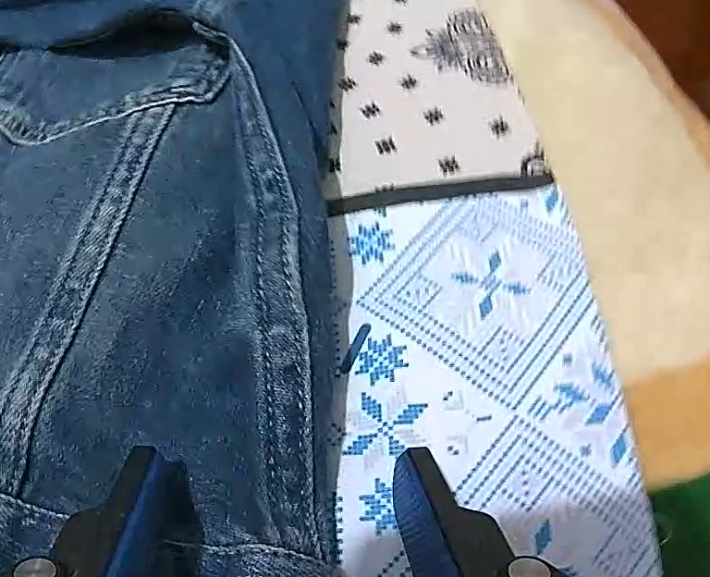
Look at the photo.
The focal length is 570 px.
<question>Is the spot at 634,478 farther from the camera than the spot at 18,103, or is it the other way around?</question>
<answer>spot at 18,103</answer>
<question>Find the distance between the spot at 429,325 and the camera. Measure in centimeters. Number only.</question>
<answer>13.4</answer>
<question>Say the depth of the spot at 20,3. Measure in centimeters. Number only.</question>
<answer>20.5</answer>
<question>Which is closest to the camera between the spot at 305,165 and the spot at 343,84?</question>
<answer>spot at 305,165</answer>
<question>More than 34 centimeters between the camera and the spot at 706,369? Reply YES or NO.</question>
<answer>NO</answer>
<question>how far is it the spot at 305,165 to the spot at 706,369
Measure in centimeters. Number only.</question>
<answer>12.7</answer>
